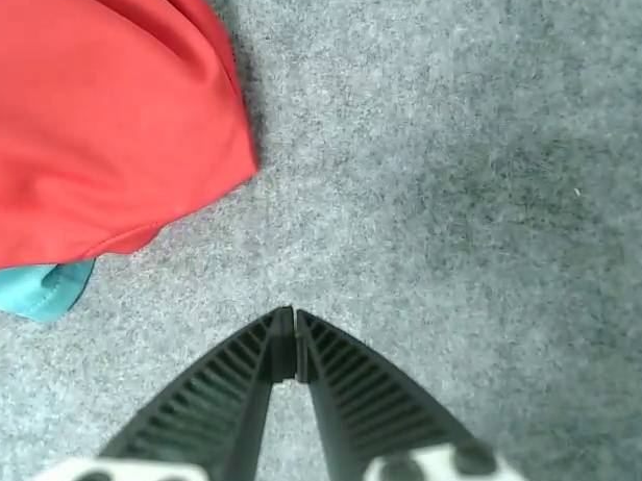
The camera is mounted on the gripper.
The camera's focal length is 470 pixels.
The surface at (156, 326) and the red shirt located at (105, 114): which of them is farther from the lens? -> surface at (156, 326)
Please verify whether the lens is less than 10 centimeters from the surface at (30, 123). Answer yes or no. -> no
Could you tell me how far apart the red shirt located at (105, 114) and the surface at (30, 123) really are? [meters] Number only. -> 0.025
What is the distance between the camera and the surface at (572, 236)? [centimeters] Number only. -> 20.5
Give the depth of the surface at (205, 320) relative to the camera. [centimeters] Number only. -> 22.8
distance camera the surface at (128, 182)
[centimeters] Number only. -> 19.3
